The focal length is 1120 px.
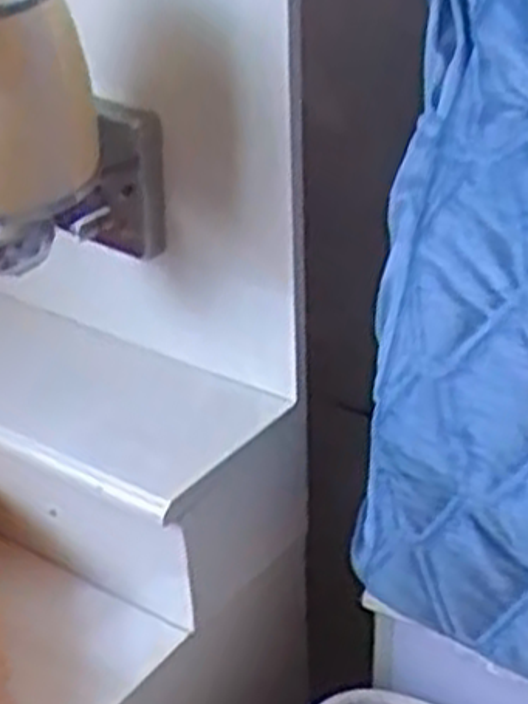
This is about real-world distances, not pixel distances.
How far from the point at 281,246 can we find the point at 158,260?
0.123m

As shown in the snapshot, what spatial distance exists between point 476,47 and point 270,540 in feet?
1.294

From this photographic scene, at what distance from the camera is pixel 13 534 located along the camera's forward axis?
33.15 inches

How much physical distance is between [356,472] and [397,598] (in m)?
0.272

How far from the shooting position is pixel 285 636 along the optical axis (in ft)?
2.874

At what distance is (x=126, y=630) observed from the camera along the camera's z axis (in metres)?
0.815

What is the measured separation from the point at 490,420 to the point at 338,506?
36.6 centimetres

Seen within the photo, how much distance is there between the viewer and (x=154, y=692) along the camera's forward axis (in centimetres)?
90.8

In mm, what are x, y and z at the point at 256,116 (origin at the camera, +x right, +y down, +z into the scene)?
(-5, -135, 675)

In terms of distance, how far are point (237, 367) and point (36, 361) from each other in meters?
0.225

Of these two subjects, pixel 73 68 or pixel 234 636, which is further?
pixel 234 636

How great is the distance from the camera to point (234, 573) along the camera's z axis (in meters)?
0.875

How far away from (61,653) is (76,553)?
0.109m

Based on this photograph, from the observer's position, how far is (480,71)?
627 mm

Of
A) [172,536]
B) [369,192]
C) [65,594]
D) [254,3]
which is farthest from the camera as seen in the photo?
[369,192]

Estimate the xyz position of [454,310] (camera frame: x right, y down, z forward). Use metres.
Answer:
(0.109, -0.023, 0.661)

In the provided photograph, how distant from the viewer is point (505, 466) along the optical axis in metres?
0.666

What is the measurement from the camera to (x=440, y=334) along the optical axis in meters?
0.667

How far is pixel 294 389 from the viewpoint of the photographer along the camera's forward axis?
2.533 ft

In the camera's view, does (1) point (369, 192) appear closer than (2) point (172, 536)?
No

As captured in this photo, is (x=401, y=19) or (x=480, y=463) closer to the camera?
(x=480, y=463)

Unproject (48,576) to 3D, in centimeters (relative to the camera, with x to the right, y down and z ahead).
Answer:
(-16.5, 17.2, 84.1)

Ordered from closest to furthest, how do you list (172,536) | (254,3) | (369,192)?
1. (254,3)
2. (172,536)
3. (369,192)
